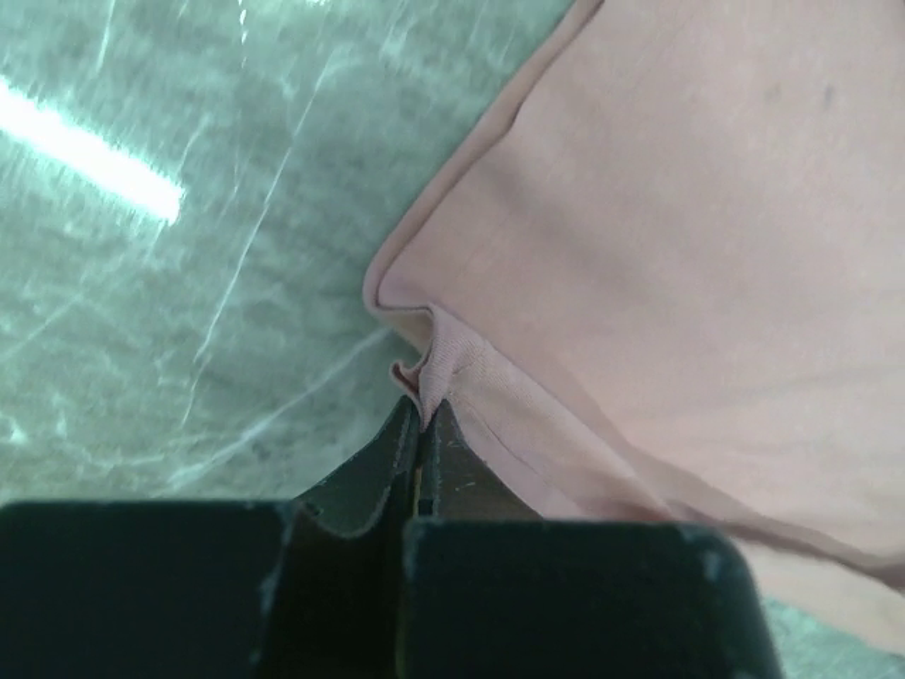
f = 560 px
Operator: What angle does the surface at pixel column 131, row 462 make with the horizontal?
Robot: 0 degrees
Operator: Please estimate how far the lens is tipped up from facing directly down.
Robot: 31 degrees
